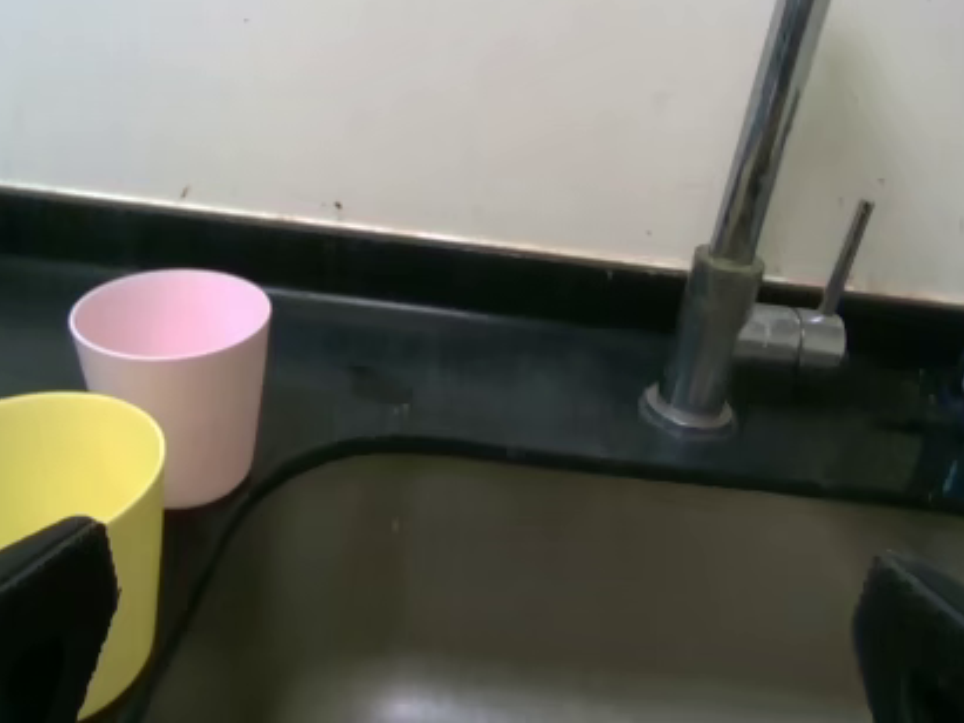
Assuming the gripper stays put, which way should the pink cup at (167, 325) be moved to align with it? Answer left or right. -> Right
On screen, relative to the pink cup at (167, 325), is the yellow cup at (31, 461) up or down? -> Down
To line up with the yellow cup at (31, 461), should the gripper slide right or left? -> Left
Would the fingertips stop short of being level with the pink cup at (167, 325) if the gripper moved 0.5 m the way it points? -> No
